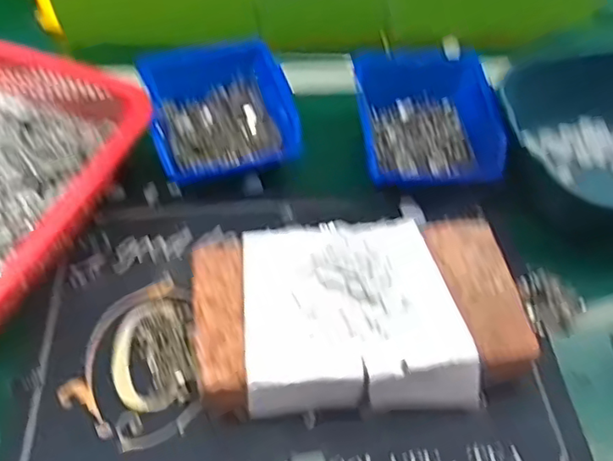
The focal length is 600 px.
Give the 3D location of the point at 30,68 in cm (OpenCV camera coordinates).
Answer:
(-25.0, -14.7, 54.3)

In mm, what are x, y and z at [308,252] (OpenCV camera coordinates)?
(2, 16, 438)

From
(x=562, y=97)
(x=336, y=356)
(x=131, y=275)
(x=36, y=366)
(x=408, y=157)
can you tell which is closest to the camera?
(x=336, y=356)

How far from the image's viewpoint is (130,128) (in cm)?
50.2

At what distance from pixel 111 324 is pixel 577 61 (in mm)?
498

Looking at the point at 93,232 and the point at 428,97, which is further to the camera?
the point at 428,97

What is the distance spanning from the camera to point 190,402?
0.42m

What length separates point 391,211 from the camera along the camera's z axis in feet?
1.73

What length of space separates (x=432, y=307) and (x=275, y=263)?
0.373 ft

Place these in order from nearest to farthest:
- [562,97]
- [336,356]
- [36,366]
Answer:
1. [336,356]
2. [36,366]
3. [562,97]

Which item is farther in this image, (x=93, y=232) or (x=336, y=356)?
(x=93, y=232)

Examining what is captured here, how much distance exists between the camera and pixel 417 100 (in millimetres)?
594

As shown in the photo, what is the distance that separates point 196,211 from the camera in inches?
20.67

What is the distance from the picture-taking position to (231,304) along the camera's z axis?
1.356 ft

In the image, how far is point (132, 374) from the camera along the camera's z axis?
1.406 feet

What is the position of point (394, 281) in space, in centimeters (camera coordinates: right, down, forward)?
(6.2, 3.6, 42.2)

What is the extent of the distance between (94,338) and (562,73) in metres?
0.51

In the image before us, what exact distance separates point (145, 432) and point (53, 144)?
249 mm

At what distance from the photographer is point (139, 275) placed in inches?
19.01

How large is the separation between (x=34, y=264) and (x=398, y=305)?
267mm

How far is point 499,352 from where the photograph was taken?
400 mm

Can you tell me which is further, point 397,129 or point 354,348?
point 397,129

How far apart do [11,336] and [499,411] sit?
0.35 meters
